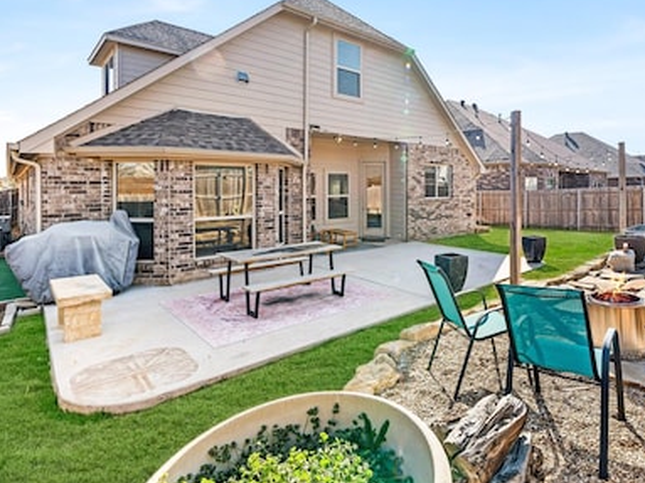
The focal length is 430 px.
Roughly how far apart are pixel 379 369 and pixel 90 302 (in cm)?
374

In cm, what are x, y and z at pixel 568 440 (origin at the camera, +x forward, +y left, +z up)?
(280, -172, -139)

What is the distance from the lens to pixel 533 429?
9.74ft

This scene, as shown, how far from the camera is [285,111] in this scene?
1102cm

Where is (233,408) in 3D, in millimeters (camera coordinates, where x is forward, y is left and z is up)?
(3843, 695, -1381)

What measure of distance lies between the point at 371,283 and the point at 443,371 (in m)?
4.02

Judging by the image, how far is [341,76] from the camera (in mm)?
11950

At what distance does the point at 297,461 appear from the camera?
177 cm

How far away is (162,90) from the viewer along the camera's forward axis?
9571mm

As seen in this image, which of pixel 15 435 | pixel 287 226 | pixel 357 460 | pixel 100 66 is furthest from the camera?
pixel 100 66

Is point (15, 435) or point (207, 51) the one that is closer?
point (15, 435)

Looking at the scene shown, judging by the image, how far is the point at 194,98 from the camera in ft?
32.6

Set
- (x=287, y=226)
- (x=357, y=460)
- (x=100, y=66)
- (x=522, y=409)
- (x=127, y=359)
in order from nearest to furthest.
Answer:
(x=357, y=460) → (x=522, y=409) → (x=127, y=359) → (x=287, y=226) → (x=100, y=66)

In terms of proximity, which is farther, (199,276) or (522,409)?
(199,276)

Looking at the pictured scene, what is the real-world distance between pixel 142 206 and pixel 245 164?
2.09m

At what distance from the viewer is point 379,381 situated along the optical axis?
395 cm

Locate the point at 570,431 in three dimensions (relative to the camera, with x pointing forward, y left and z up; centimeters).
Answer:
(289, -179, -138)

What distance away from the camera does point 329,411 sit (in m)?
2.19

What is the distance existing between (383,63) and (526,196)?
9.34 m

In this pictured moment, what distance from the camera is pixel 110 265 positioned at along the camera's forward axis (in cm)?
821

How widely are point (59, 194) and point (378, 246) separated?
752cm

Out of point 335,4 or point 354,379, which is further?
point 335,4

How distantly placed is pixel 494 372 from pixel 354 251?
8.03 meters
